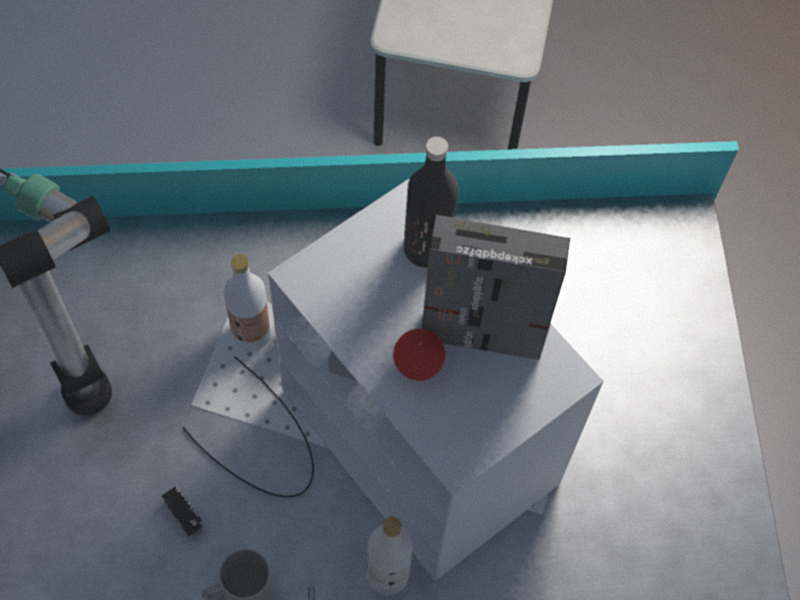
[INFO] the bottle located at 389,557 range from camera (feet): 7.4
[INFO] viewer distance to point 305,229 (feet): 9.1
[INFO] point 58,120 rearward offset from point 230,586 (feet): 4.8
[INFO] distance camera to the mug located at 243,577 (feet): 8.0
[INFO] point 321,420 z-depth (feet): 8.5
[INFO] estimated depth of point 163,475 (feet): 8.3
[INFO] sensor-to-point 357,195 distance (feet): 9.0
